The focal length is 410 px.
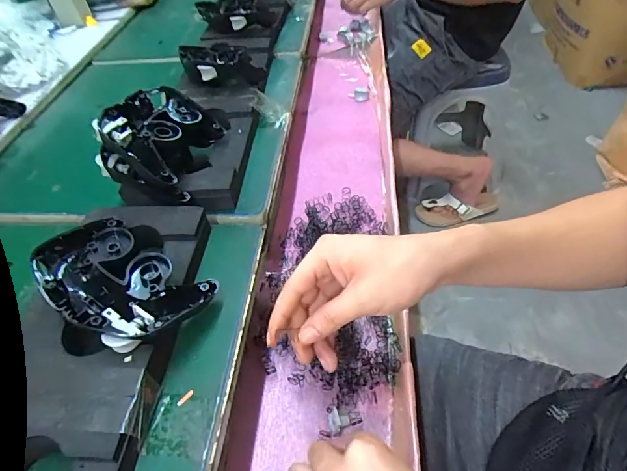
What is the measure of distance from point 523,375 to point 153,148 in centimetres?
46.6

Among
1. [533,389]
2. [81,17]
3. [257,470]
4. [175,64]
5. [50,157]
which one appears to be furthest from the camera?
[81,17]

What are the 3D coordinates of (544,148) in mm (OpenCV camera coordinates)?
(933, -353, 1657)

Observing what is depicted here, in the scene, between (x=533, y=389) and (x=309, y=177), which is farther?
(x=309, y=177)

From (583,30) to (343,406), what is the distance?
212.3 cm

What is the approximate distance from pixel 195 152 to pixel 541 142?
62.56 inches

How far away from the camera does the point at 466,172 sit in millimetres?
1299

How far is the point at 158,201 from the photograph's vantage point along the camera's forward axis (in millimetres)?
440

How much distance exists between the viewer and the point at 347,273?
0.31 meters

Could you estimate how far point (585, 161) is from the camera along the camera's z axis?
164.3 centimetres

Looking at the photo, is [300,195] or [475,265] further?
[300,195]

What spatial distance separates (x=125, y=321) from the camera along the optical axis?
31.6 centimetres

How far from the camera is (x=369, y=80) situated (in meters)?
0.86

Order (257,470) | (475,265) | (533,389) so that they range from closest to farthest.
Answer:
(475,265) < (257,470) < (533,389)

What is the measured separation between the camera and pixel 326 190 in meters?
0.61

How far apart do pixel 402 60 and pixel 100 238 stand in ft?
3.44

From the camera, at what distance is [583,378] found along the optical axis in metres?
0.44

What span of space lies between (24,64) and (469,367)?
837 mm

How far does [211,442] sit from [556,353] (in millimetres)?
1031

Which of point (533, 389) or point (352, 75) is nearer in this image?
point (533, 389)

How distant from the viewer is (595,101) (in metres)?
1.78

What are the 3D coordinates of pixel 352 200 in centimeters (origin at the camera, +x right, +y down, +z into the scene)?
(5.7, -5.0, 59.3)

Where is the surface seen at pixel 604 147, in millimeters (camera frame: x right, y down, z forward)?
(1038, -314, 1465)
